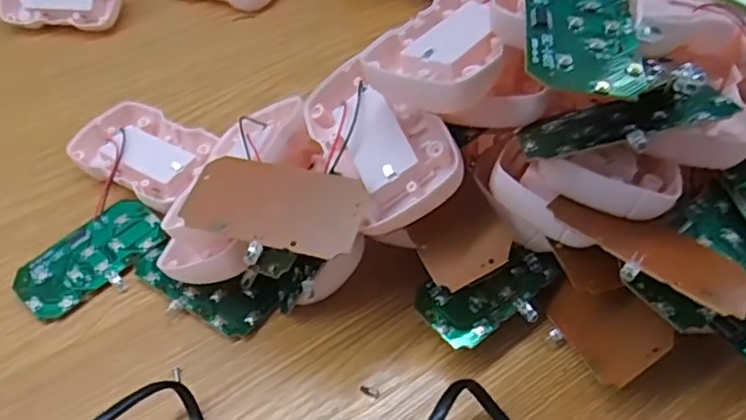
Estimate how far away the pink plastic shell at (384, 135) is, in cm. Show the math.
Edges: (343, 64), (425, 215)
True size ≈ 7.8 cm
Size in the image = √((425 - 343)² + (215 - 64)²) = 172 px
Focal length ≈ 600 px
Depth = focal length · true size / size in the image = 600 · 7.8 / 172 = 27.2 cm
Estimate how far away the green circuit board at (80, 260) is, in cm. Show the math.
Edges: (24, 304), (156, 215)
True size ≈ 8.2 cm
Size in the image = √((156 - 24)² + (304 - 215)²) = 159 px
Depth = focal length · true size / size in the image = 600 · 8.2 / 159 = 30.9 cm
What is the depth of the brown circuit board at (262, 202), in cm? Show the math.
Edges: (193, 186), (361, 224)
True size ≈ 7.0 cm
Size in the image = √((361 - 193)² + (224 - 186)²) = 172 px
Depth = focal length · true size / size in the image = 600 · 7.0 / 172 = 24.4 cm
